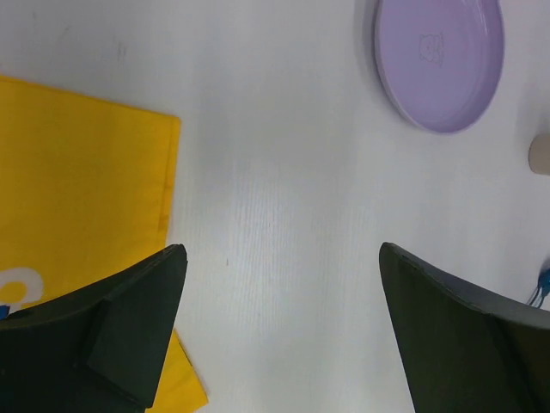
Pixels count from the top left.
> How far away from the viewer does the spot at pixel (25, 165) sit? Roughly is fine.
0.23 metres
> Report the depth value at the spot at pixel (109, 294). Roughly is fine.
0.09 metres
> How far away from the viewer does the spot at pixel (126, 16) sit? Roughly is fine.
0.26 metres
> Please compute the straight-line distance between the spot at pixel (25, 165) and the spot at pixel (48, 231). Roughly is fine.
0.05 metres
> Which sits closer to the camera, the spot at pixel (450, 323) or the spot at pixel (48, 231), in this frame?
The spot at pixel (450, 323)
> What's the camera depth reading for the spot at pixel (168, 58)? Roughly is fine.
0.27 metres
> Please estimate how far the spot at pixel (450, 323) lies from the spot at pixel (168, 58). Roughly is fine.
0.27 metres
